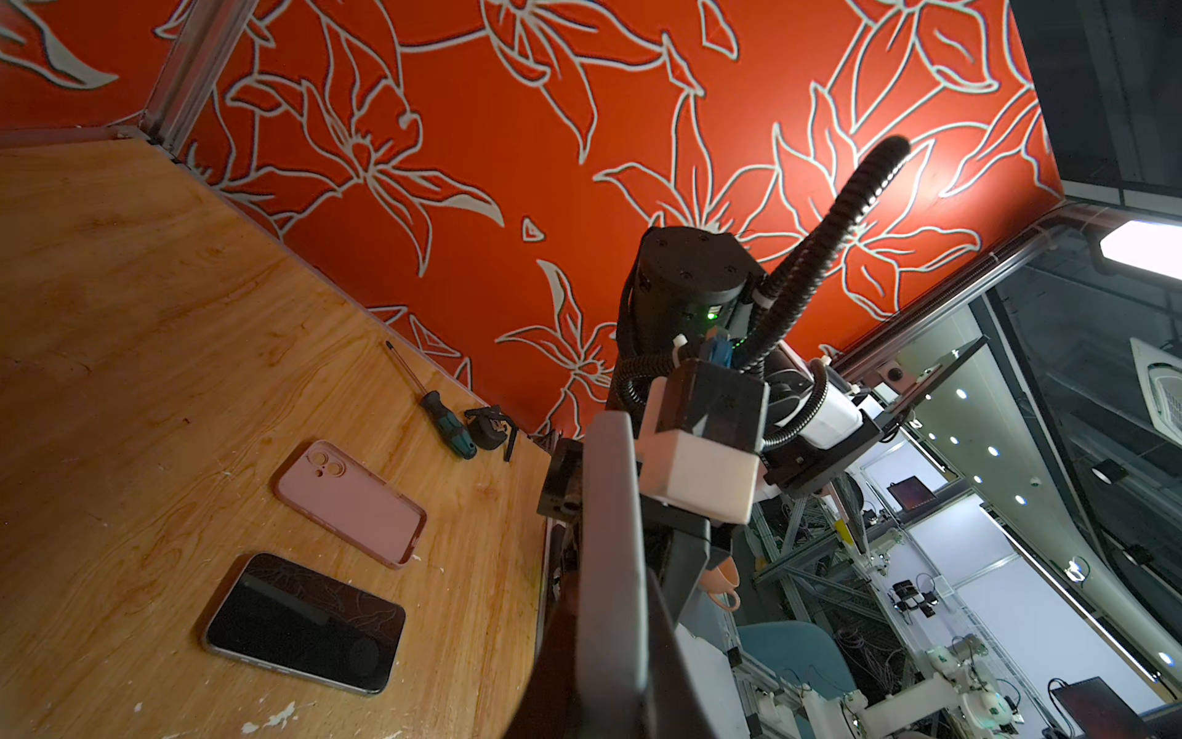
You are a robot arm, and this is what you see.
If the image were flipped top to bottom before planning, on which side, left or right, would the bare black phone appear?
left

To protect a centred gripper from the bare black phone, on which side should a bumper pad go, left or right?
left

